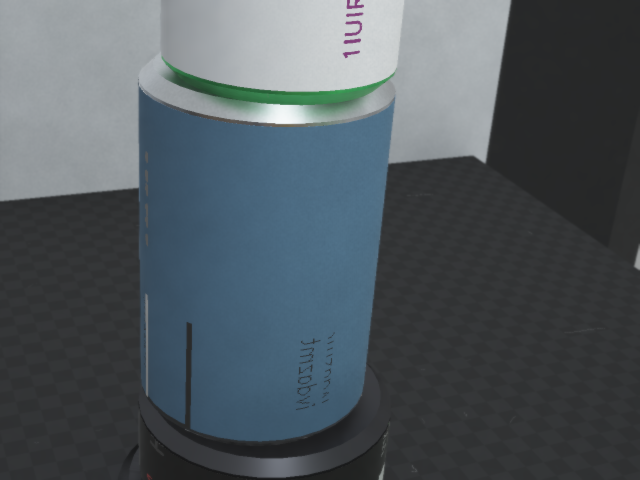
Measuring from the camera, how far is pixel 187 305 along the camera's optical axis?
11.17 inches

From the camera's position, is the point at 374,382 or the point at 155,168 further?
the point at 374,382

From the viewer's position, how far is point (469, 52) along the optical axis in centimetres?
70.4

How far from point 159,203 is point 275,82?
54 mm

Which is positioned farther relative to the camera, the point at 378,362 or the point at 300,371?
the point at 378,362

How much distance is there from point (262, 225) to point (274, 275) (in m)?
0.02

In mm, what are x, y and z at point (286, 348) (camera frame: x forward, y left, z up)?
(286, 10, -31)

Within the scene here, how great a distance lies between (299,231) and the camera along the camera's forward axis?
27.0 centimetres

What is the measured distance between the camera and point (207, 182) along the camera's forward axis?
26.4cm

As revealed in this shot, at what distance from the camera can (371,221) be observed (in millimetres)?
288

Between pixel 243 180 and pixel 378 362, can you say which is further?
pixel 378 362

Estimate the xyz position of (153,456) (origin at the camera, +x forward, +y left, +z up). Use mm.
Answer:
(316, 53, -69)

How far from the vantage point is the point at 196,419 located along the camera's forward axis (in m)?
0.30

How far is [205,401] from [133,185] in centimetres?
37.0

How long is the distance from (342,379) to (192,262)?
2.45 inches

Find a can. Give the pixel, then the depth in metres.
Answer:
[257, 257], 0.271 metres

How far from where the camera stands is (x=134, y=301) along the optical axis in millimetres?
515

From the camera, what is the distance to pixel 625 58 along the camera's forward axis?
5.945 feet
